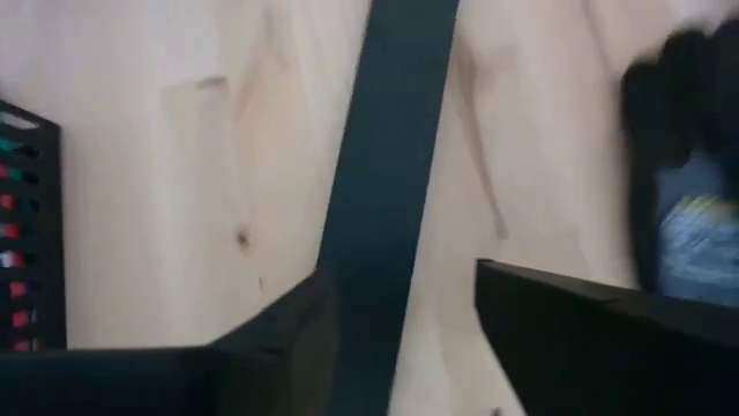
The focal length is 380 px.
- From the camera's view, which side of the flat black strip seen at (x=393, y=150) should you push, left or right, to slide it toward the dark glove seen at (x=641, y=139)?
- left
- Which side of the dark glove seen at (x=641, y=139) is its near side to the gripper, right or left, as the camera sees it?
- left
